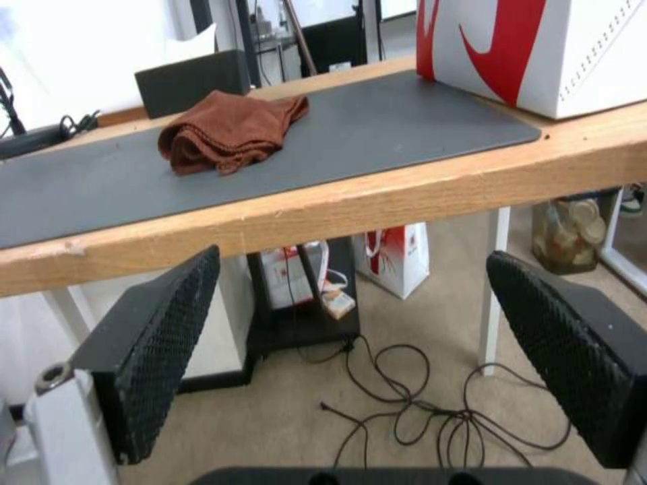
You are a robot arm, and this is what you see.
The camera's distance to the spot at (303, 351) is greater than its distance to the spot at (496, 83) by 96 cm.
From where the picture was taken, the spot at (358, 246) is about 164 cm away.
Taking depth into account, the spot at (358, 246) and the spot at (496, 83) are 128 cm apart.
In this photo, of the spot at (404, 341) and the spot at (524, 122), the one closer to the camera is the spot at (524, 122).
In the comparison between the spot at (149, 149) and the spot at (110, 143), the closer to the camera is the spot at (149, 149).
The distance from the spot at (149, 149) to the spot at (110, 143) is 15 cm.
